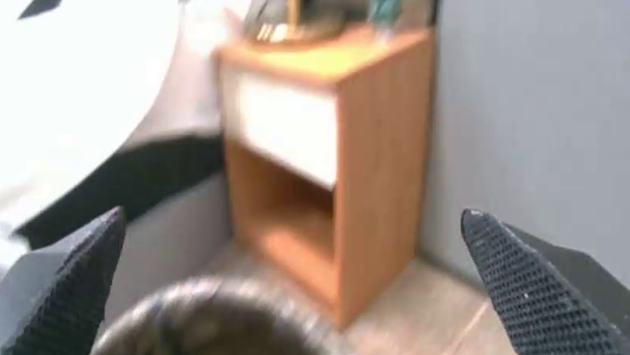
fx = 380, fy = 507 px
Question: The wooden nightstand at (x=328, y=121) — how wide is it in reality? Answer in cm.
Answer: 46.9 cm

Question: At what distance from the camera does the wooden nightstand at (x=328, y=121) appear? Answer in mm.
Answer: 640 mm

